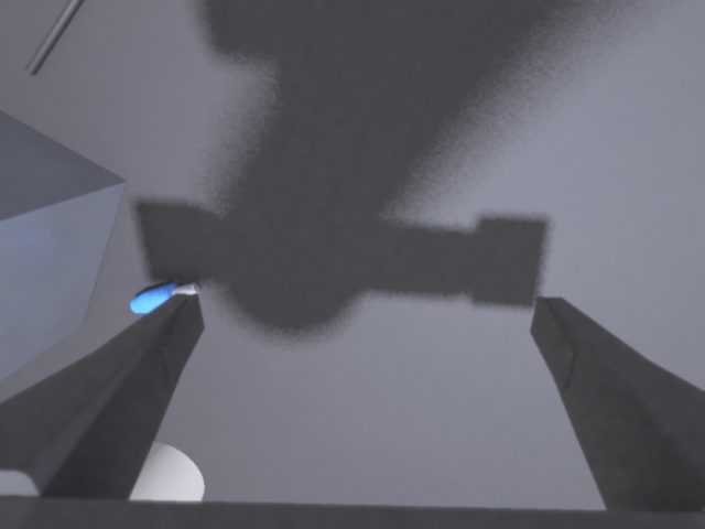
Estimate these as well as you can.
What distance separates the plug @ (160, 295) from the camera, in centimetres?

19.3 centimetres

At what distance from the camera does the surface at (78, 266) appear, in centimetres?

18.5 centimetres

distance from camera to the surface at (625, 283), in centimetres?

16.8 centimetres

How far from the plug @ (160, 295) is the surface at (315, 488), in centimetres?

12.5 centimetres

